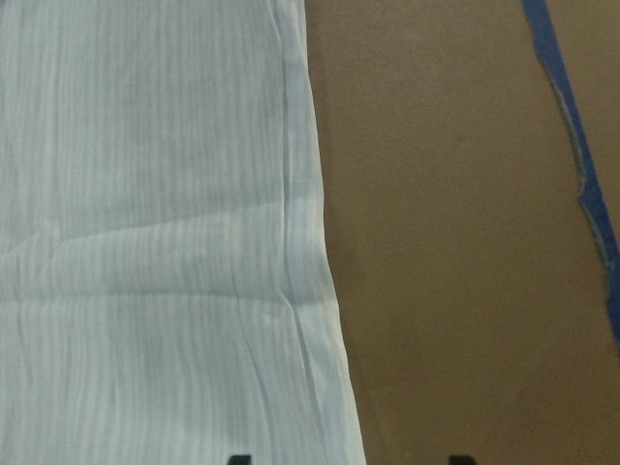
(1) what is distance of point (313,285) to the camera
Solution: 7.2 in
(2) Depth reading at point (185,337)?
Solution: 7.5 in
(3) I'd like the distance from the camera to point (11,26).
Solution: 9.4 in
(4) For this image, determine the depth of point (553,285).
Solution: 6.7 in
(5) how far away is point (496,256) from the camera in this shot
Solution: 7.0 in
